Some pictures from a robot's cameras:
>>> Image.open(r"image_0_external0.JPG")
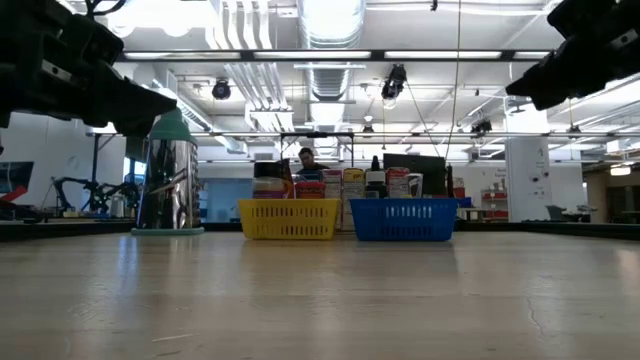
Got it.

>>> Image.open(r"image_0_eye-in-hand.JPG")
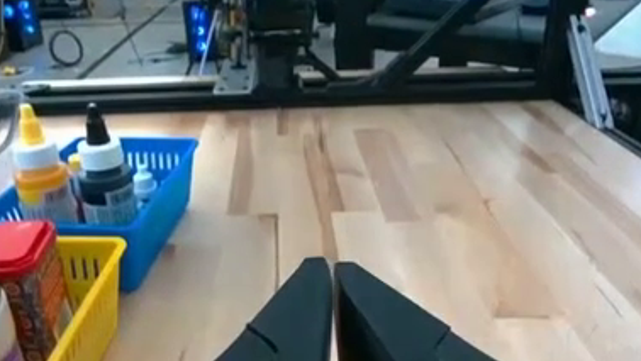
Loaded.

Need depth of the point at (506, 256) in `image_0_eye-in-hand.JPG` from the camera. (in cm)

Looks like 40.5 cm.

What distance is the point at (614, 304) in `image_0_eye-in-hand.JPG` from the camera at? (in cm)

Approximately 35.6 cm.

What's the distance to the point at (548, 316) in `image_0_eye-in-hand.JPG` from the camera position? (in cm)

About 34.6 cm.

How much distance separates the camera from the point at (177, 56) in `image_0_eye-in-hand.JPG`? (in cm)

It's 413.6 cm away.

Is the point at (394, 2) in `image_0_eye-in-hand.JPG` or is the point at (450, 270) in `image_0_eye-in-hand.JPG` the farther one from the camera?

The point at (394, 2) in `image_0_eye-in-hand.JPG`, it's more distant.

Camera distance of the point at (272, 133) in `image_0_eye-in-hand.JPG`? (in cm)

I'd say 63.4 cm.

